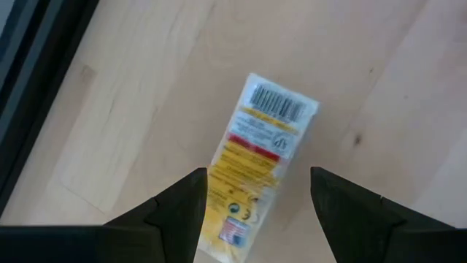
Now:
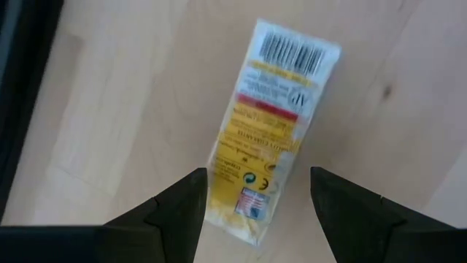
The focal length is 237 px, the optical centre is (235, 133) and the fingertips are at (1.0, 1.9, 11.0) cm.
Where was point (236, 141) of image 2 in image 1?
[224, 174]
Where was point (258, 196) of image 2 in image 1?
[240, 225]
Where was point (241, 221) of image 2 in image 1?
[223, 247]
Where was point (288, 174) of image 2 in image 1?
[269, 207]
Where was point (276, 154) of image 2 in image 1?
[258, 189]
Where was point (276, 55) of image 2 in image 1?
[264, 104]
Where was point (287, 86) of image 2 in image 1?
[272, 131]
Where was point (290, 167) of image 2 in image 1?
[271, 201]
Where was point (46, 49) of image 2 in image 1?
[60, 77]
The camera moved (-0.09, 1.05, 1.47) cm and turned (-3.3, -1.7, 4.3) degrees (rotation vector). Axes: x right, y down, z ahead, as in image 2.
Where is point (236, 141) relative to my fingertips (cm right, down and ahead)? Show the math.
Same point in image 1: (224, 174)
Lens distortion: small
With the camera's turn undone = (224, 174) rotated by (3.3, 1.7, -4.3) degrees = (234, 160)
Parallax in y = 160 - 141 = 19 px
Pixels from centre = 160 - 133 = 27 px
Depth = (focal length · move down - pixels from centre · move ahead) / parallax = (237 · 1.05 - 27 · 1.47) / 19 = (248.85 - 39.69) / 19 = 209.16 / 19 = 11.0 cm
Right of the camera = (x - centre x) · depth / focal length = (236 - 235) · 11.0 / 237 = 0.0 cm
Down from the camera = (y - centre y) · depth / focal length = (141 - 133) · 11.0 / 237 = 0.4 cm
From the fingertips = (right, down, depth) - fingertips = (0.0, 0.4, 11.0) - (1.0, 1.9, 11.0) = (-1.0, -1.5, 0.0) cm
Between the fingers? maybe
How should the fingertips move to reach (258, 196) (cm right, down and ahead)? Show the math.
Same point in image 1: (240, 225)
Lens distortion: small
With the camera's turn undone = (240, 225) rotated by (3.3, 1.7, -4.3) degrees = (253, 209)
Parallax in y = 209 - 196 = 13 px
Pixels from centre = 209 - 133 = 76 px
Depth = (focal length · move down - pixels from centre · move ahead) / parallax = (237 · 1.05 - 76 · 1.47) / 13 = (248.85 - 111.72) / 13 = 137.13 / 13 = 10.5 cm
Right of the camera = (x - centre x) · depth / focal length = (258 - 235) · 10.5 / 237 = 1.0 cm
Down from the camera = (y - centre y) · depth / focal length = (196 - 133) · 10.5 / 237 = 2.8 cm
From the fingertips = (right, down, depth) - fingertips = (1.0, 2.8, 10.5) - (1.0, 1.9, 11.0) = (0.0, 0.9, -0.5) cm
Between the fingers? yes
